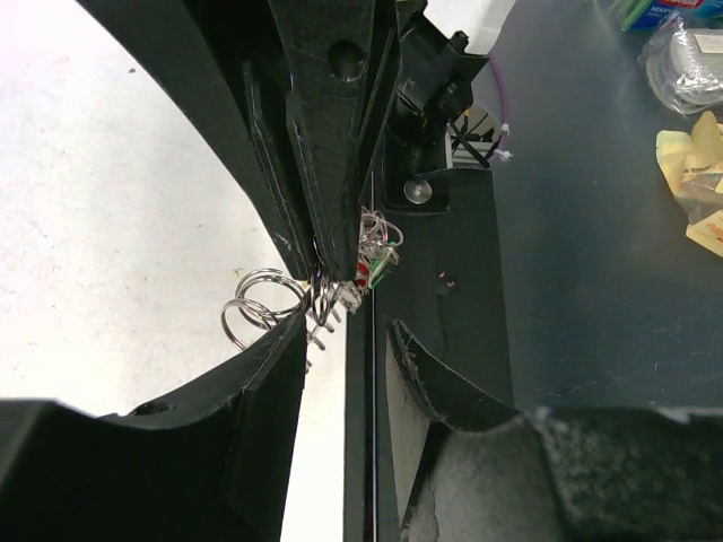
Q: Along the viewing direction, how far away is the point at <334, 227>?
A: Roughly 12.6 centimetres from the viewpoint.
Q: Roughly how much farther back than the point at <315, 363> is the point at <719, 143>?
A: My estimate is 7.3 centimetres.
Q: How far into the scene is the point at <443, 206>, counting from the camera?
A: I'd say 47.0 centimetres.
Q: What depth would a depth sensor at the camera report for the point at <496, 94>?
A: That's 53.1 centimetres.
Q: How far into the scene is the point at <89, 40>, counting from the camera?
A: Approximately 48.9 centimetres.
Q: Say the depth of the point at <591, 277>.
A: 46.9 centimetres.
